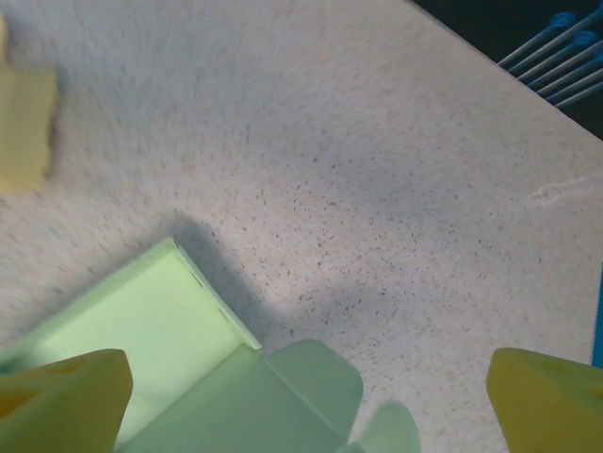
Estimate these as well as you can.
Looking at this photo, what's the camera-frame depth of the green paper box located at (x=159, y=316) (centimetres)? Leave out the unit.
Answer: 29.6
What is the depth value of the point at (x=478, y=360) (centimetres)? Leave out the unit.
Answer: 39.9
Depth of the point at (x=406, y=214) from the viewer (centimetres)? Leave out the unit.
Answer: 39.6
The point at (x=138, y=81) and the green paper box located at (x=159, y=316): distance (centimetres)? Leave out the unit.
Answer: 20.2
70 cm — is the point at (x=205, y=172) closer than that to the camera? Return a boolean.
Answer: true
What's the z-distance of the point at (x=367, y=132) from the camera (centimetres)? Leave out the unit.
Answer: 39.5
